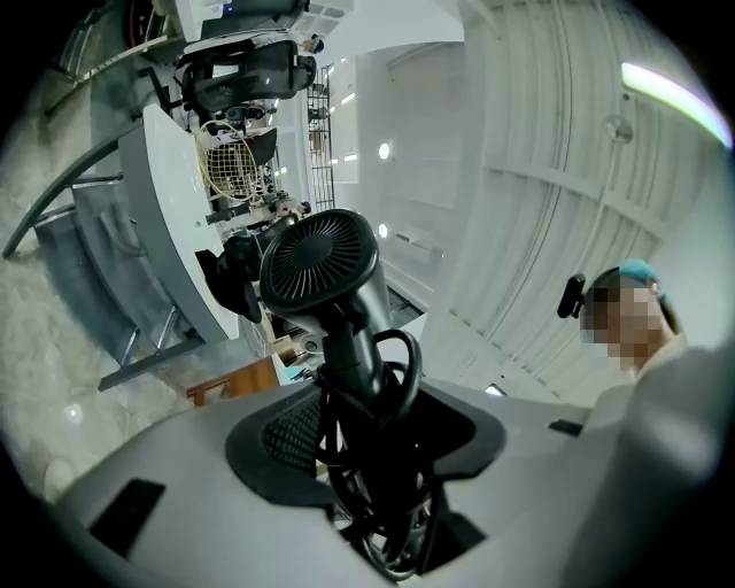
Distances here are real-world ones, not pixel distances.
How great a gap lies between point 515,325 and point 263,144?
120.72 inches

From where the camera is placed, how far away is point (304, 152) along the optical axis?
14.576 feet

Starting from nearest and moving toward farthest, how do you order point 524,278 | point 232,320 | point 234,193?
point 232,320 → point 234,193 → point 524,278

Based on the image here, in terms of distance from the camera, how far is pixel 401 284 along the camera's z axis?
6152 mm

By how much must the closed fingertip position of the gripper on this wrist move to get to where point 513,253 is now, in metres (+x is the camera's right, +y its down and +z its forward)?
(1.474, -0.462, 1.305)

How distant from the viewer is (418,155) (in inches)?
158.35

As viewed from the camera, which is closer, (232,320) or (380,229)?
(232,320)

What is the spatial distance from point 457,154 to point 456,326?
4.08 m

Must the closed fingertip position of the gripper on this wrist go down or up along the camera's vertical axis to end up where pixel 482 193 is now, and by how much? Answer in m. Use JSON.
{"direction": "up", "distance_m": 1.027}

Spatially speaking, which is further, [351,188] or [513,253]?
[351,188]

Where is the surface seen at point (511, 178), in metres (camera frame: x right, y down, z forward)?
(1.334, -1.061, 1.141)

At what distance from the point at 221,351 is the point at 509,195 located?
10.167 feet

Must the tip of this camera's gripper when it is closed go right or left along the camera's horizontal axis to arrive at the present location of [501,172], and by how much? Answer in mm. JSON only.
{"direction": "right", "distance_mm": 1258}

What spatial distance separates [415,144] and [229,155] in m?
5.05

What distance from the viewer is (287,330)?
15.282 feet

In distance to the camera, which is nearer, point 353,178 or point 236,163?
point 236,163

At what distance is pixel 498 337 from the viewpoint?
72.18 inches

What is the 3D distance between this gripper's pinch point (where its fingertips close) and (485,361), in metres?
2.77

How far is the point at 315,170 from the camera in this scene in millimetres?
5063

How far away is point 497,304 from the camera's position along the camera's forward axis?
1746 mm

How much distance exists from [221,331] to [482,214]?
2196 mm

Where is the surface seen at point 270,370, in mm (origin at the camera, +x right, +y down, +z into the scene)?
(-659, 528, 1051)

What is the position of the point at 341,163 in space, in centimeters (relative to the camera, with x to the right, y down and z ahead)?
(-88.2, -465.8, 532.8)

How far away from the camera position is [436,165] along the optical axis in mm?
3764

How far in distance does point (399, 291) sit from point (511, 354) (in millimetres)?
4565

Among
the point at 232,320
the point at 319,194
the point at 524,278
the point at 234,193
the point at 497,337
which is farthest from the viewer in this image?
the point at 319,194

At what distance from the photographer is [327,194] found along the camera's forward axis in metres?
5.83
